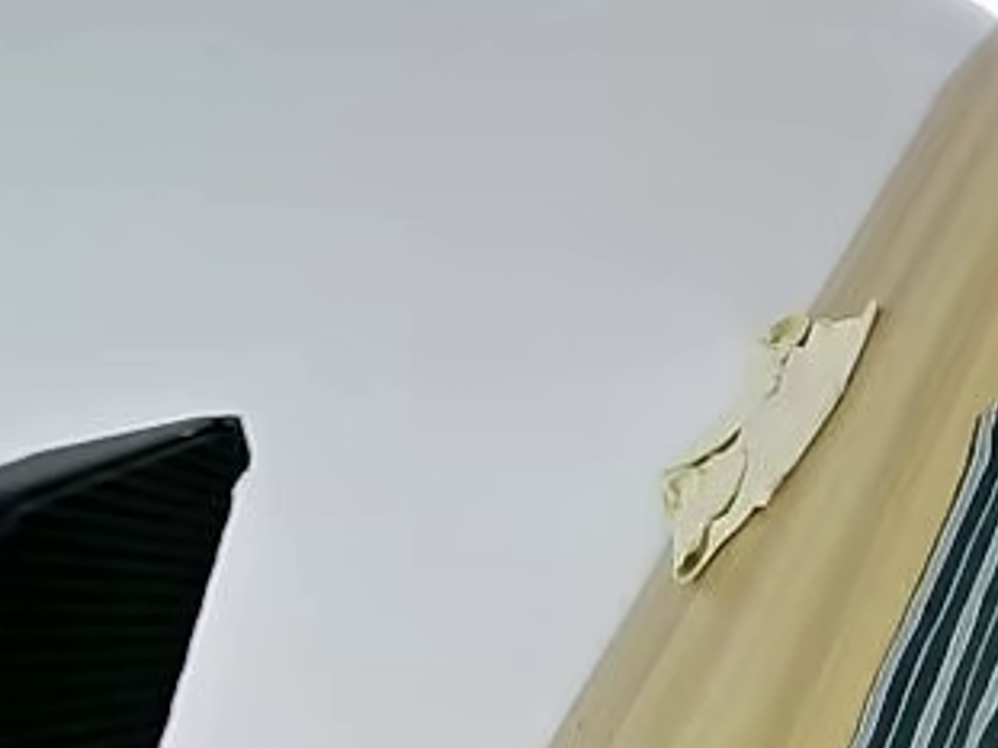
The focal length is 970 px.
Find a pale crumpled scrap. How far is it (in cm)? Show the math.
Location: (762, 438)
Edges: (669, 557), (839, 320)
Span in the image = sqrt((839 - 669)**2 + (557 - 320)**2) = 292 px
Real span ~ 21.5 cm
Distance = focal length * real span / span in the image = 970 * 21.5 / 292 = 71.4 cm
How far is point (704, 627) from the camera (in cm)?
58.1
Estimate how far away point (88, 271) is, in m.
0.670
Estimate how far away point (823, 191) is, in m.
0.885
